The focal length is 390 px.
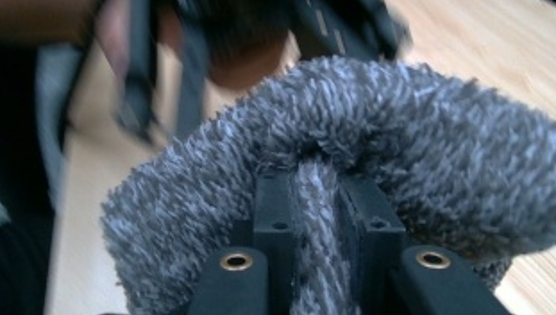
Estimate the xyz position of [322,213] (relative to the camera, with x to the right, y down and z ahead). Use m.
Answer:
(0.010, 0.013, 0.086)

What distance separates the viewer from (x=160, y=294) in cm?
9.1

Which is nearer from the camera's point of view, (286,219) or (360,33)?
(286,219)

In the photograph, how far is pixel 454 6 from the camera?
0.507m

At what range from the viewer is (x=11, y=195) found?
0.430 meters

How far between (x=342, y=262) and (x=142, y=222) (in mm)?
48

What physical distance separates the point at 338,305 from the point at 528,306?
0.666ft

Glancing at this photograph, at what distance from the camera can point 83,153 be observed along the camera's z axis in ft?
0.944

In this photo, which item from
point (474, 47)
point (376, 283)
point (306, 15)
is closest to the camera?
point (376, 283)

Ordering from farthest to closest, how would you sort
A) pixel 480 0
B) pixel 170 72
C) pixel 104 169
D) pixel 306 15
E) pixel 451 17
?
pixel 480 0, pixel 451 17, pixel 170 72, pixel 104 169, pixel 306 15

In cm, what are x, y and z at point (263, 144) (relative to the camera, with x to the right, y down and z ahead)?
(-0.3, -0.3, 9.5)

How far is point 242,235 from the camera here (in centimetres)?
8.5

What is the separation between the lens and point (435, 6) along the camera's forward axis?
504 millimetres

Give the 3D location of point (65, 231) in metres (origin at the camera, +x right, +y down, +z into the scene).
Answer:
(-0.132, 0.046, 0.239)

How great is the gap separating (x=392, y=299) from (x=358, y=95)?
46 mm

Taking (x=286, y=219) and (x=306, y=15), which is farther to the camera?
(x=306, y=15)

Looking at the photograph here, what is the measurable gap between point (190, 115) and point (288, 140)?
5.6 centimetres

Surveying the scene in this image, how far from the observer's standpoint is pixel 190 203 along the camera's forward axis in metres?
0.093

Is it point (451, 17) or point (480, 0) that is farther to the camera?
point (480, 0)

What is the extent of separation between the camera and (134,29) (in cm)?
13.6

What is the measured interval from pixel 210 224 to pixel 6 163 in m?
0.416

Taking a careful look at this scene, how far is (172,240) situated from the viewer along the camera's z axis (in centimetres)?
9.1

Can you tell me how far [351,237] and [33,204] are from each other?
1.535ft
